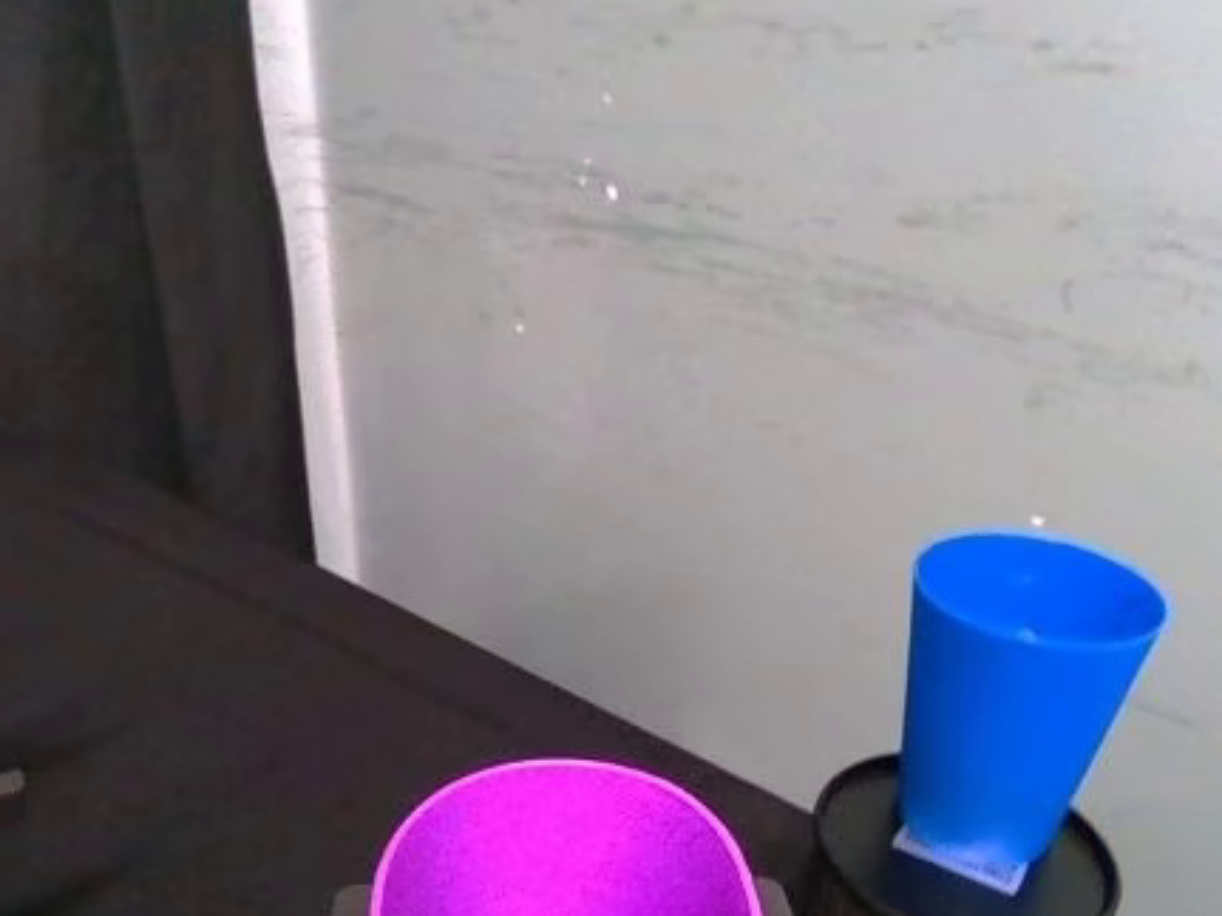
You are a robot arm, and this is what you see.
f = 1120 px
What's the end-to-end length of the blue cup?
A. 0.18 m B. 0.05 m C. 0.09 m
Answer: C
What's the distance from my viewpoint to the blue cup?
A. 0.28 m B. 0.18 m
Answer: A
